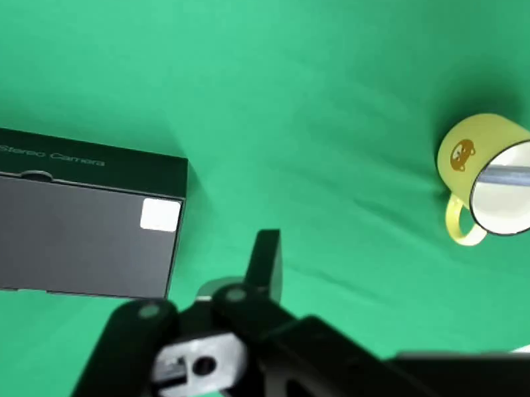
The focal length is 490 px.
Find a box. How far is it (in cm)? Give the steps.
Position in the image: (36, 214)
Opposite edges: (32, 289), (43, 135)
Size in the image = √((43 − 32)² + (289 − 135)²) = 154 px
True size ≈ 12.1 cm
Distance = focal length × true size / size in the image = 490 × 12.1 / 154 = 38.5 cm
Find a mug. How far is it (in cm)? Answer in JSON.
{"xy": [490, 139], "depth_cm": 42.2}
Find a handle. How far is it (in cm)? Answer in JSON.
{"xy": [453, 218], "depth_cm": 49.0}
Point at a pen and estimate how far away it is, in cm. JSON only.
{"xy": [525, 177], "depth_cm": 43.3}
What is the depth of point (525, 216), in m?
0.448
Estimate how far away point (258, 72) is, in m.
0.410
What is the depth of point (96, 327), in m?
0.500
